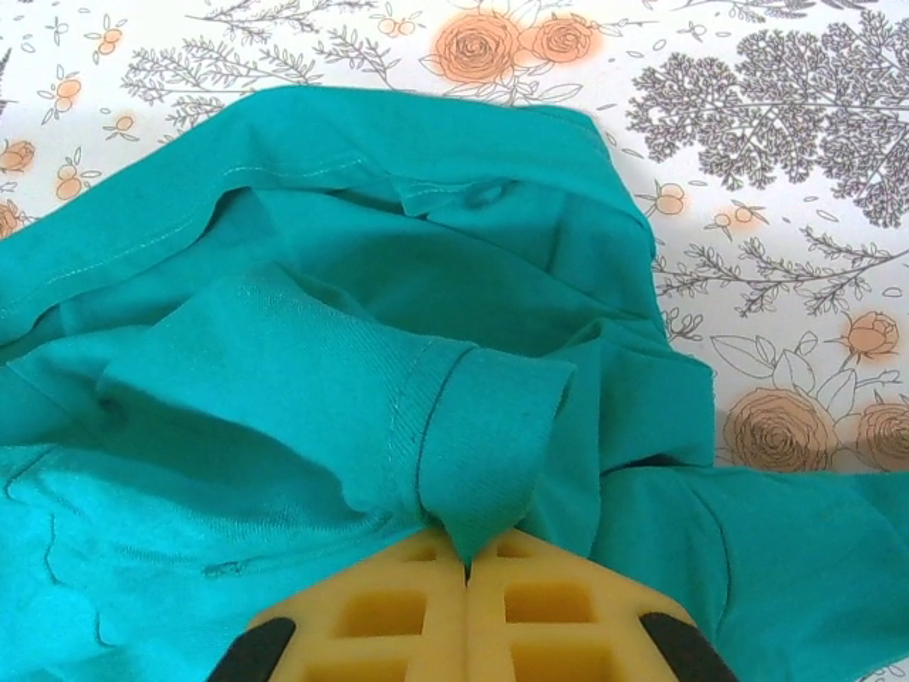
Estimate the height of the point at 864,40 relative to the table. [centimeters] 0 cm
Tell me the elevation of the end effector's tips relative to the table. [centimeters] 12 cm
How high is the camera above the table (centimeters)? 22 cm
